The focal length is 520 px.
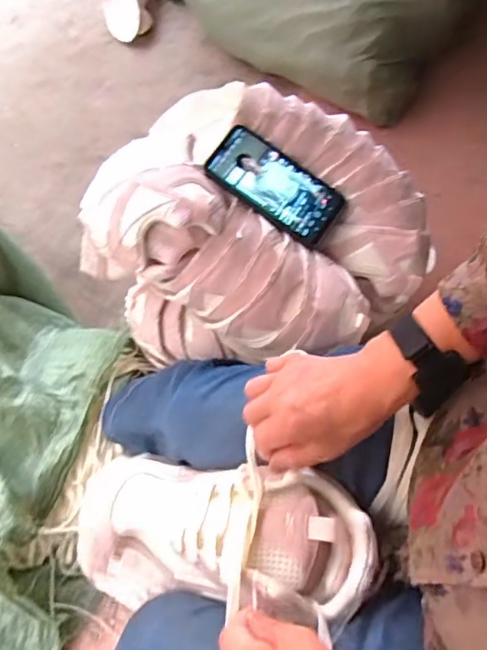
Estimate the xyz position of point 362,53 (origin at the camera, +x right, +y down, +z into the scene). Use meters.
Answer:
(0.259, -0.591, 1.045)

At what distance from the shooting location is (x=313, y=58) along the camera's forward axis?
3.613 ft

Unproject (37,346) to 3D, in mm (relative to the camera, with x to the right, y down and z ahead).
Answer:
(-347, 29, 927)

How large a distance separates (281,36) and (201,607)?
1.089 meters

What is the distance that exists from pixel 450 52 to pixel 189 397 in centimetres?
109.3

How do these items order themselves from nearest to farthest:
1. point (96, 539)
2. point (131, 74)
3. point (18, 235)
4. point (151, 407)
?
point (96, 539) → point (151, 407) → point (18, 235) → point (131, 74)

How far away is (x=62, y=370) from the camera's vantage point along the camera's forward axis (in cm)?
85.3

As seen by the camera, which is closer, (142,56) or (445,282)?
(445,282)

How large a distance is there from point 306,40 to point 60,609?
112.3cm

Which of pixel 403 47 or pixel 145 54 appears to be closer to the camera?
pixel 403 47

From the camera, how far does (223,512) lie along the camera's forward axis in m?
0.442

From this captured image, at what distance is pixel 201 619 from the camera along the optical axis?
0.433 metres

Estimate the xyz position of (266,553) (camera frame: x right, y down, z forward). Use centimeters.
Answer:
(1.9, 16.6, 42.3)

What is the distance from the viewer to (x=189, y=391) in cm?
50.7

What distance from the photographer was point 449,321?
35.6 centimetres

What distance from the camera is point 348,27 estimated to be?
39.88 inches

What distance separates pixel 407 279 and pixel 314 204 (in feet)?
0.483

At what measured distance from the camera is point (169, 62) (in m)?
1.318

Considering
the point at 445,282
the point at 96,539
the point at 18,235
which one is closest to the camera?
the point at 445,282

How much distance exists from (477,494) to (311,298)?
26.1cm

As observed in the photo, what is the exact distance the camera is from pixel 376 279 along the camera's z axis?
2.092 feet

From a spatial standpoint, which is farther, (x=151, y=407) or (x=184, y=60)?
(x=184, y=60)

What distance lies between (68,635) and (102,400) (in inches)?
12.38
